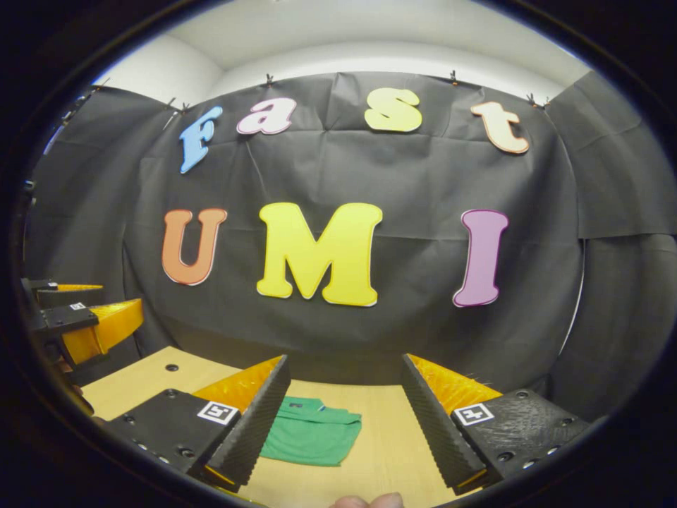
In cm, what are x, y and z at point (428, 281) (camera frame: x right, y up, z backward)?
(23.6, -8.0, -55.6)

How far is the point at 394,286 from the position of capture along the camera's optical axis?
22.44 inches

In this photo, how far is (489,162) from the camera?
553 millimetres

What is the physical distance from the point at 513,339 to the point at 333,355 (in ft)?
1.924

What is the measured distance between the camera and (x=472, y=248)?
53.5 cm

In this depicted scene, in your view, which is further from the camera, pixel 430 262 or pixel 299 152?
pixel 299 152

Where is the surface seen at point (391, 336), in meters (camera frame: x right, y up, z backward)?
(0.143, -0.256, -0.570)

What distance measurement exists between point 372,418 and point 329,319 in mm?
349

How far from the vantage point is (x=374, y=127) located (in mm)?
642

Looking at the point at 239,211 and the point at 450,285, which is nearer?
the point at 450,285

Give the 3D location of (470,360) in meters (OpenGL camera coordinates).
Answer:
(0.424, -0.391, -0.560)

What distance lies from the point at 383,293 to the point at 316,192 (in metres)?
0.368

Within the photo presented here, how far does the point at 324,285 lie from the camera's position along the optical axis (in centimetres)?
59.3

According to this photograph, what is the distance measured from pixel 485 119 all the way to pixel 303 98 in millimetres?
711

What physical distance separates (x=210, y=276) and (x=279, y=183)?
39.1cm

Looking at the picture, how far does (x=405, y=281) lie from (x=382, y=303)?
8.8 cm

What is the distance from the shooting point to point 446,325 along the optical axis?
558 mm

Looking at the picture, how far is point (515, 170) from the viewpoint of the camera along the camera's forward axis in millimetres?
521

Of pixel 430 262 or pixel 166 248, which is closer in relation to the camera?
pixel 430 262

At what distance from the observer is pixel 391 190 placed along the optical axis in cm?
59.6

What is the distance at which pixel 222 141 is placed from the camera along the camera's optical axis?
0.688 m
